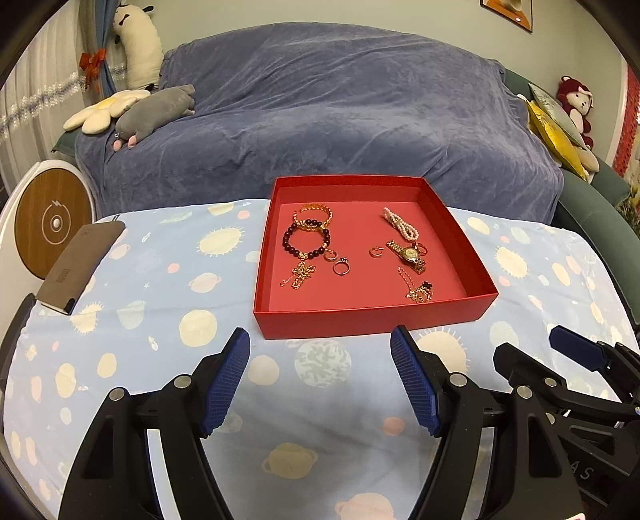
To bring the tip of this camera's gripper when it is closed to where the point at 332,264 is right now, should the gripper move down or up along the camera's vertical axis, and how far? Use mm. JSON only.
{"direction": "up", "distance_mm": 41}

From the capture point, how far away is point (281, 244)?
1.065 ft

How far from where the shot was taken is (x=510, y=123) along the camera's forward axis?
2.733ft

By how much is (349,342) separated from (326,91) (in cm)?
106.8

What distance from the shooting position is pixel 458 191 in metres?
0.756

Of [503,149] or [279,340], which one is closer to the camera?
[279,340]

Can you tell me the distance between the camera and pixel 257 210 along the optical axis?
379 mm

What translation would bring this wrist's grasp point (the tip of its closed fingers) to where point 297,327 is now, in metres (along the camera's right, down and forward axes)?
(-0.022, 0.017, 0.086)

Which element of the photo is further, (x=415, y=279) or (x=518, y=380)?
(x=415, y=279)

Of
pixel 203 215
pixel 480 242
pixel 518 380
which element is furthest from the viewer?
pixel 203 215

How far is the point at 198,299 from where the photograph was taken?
261 millimetres

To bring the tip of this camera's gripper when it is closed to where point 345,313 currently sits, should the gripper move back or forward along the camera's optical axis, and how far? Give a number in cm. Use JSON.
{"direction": "forward", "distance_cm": 7.2}

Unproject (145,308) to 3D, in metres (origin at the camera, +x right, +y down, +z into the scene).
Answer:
(-0.217, 0.048, 0.246)

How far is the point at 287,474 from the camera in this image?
0.479 ft

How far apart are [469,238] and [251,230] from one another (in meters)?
0.337

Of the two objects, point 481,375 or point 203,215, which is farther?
point 203,215

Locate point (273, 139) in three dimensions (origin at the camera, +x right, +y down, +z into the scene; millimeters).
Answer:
(-152, -411, 702)

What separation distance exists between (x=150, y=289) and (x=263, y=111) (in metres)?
0.903

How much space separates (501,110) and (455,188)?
754 mm

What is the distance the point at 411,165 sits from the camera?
72.5 cm

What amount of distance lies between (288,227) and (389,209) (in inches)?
6.43

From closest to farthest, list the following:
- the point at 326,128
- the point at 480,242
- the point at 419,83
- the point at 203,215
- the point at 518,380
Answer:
the point at 518,380, the point at 480,242, the point at 203,215, the point at 326,128, the point at 419,83

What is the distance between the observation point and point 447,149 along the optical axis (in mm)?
706

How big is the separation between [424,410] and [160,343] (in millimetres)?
259

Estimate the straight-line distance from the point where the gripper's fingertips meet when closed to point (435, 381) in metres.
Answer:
0.069

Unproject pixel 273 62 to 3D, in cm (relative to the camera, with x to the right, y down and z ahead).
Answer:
(-22.6, -96.7, 84.6)

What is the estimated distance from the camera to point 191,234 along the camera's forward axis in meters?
0.339
